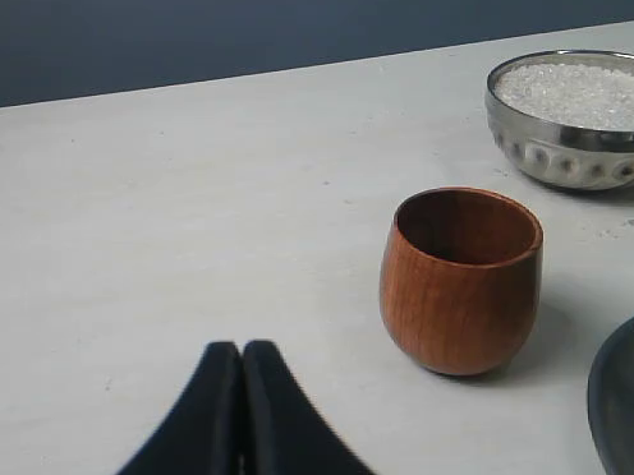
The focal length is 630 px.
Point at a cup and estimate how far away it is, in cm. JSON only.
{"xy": [460, 272], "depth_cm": 27.6}
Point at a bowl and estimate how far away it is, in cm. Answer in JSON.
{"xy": [563, 155], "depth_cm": 40.8}
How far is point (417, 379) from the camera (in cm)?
32.4
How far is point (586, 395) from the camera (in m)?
0.308
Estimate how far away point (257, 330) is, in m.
0.363
